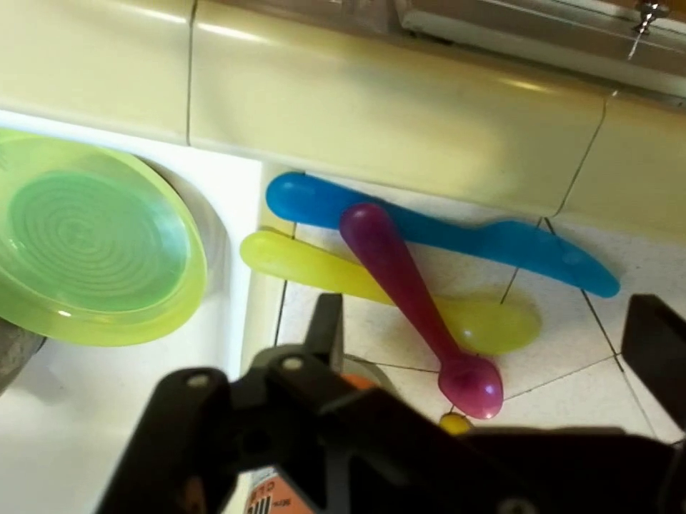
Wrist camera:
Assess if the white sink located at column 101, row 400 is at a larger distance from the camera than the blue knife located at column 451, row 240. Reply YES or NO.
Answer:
YES
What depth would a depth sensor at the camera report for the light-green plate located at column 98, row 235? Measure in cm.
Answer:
39.0 centimetres
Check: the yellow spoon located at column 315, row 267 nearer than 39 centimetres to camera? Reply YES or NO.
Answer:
YES
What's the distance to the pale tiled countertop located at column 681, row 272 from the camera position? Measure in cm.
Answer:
24.7 centimetres
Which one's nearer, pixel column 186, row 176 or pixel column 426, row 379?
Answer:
Pixel column 186, row 176
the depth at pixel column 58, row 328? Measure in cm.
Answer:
43.1 centimetres
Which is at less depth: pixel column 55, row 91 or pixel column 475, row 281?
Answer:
Pixel column 55, row 91
